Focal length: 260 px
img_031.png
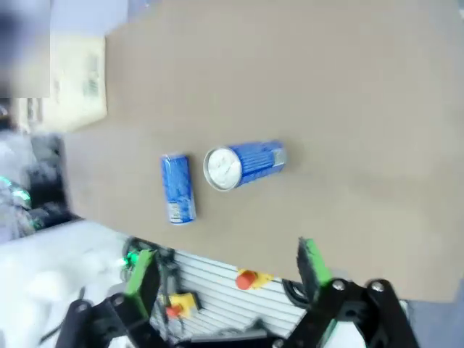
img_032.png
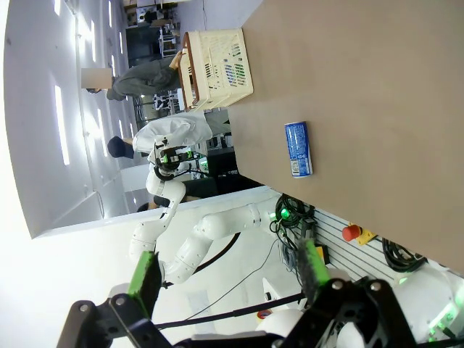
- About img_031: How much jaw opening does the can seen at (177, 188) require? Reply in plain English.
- The can seen at (177, 188) is roughly 5.4 centimeters across.
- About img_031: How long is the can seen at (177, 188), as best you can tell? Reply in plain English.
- Along its longest axis, the can seen at (177, 188) measures 12.8 centimeters.
